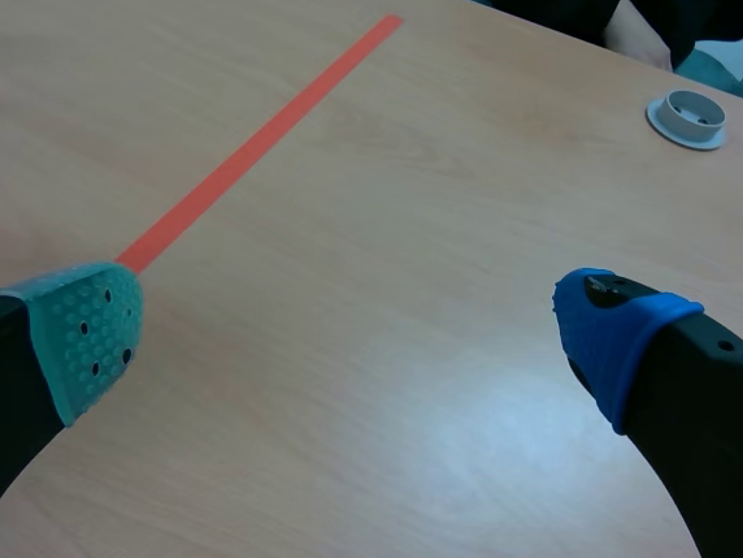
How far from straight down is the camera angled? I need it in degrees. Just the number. 35
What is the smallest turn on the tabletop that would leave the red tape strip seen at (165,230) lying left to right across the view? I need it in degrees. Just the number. 62
